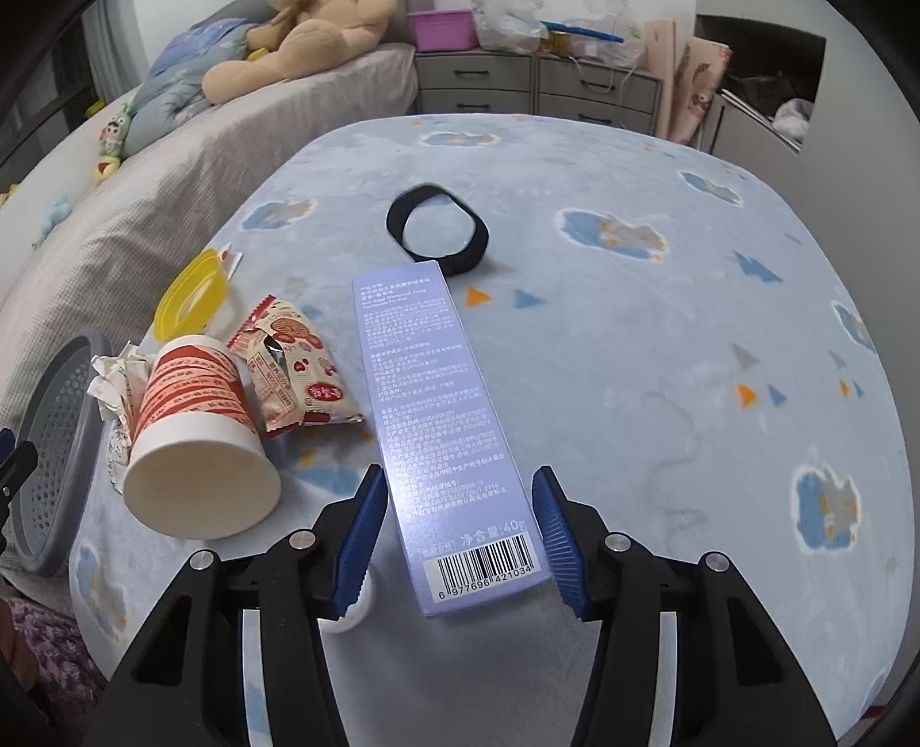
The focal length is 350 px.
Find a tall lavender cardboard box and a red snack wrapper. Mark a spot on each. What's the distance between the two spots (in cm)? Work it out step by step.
Tall lavender cardboard box: at (467, 527), depth ≈ 9.8 cm
Red snack wrapper: at (298, 385), depth ≈ 13.9 cm
Gap across the image ≈ 8.2 cm
Depth gap = 13.9 − 9.8 = 4.1 cm
Total distance = √(gap across the image² + depth gap²) = √(8.2² + 4.1²) = 9.2 cm
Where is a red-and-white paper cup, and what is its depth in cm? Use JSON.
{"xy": [199, 478], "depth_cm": 10.2}
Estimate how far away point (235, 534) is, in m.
0.132
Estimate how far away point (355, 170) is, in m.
0.303
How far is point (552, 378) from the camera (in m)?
0.169
